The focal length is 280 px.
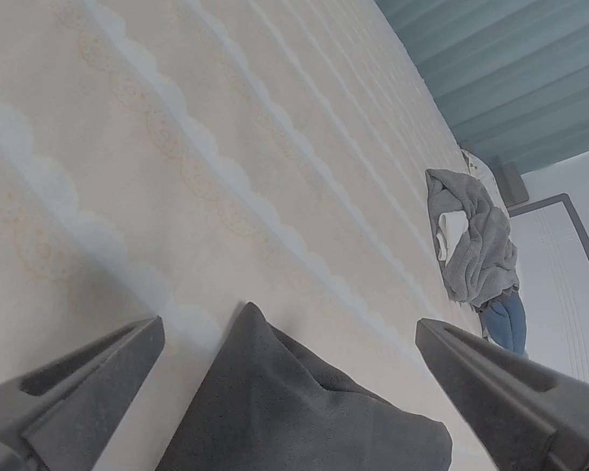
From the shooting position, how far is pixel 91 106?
0.099 meters

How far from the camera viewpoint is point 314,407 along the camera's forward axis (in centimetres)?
13.2

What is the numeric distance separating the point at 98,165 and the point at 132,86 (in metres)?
0.048

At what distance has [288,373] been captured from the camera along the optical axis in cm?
13.1

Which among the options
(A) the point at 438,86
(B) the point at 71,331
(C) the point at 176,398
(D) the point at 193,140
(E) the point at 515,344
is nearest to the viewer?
(B) the point at 71,331

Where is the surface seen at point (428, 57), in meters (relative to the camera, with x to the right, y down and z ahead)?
(0.685, -0.863, 1.133)

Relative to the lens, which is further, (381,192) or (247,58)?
(381,192)

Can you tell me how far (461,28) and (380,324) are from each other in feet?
4.759

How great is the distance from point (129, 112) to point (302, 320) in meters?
0.151

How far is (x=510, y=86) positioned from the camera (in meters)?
1.072

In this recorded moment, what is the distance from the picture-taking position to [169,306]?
115 mm

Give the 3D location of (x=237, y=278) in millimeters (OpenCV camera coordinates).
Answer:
(-29, 23, 144)

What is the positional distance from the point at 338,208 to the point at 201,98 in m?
0.137

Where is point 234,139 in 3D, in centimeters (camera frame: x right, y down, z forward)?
(-3.7, -5.8, 16.0)

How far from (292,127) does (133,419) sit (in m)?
0.205

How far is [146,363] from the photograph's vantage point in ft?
0.293

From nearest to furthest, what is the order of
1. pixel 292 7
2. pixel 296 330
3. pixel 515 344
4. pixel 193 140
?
pixel 193 140 → pixel 296 330 → pixel 292 7 → pixel 515 344

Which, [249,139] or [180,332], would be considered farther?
[249,139]

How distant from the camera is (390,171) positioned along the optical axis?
345mm

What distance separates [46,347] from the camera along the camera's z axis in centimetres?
7.5

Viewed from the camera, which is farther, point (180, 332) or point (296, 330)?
point (296, 330)

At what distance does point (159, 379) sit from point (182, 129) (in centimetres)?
12.0

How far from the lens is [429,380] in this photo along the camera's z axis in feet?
0.987
